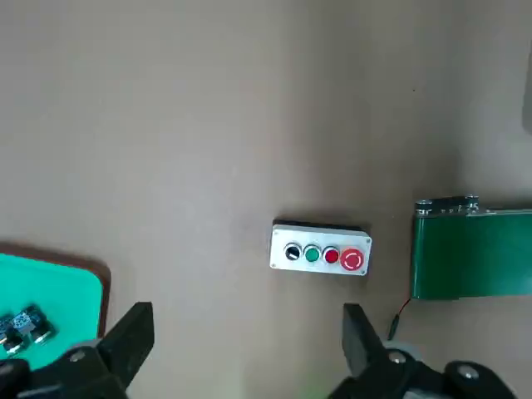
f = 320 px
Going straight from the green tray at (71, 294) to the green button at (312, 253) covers 47 centimeters.
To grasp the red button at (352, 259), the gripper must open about 4 centimeters.
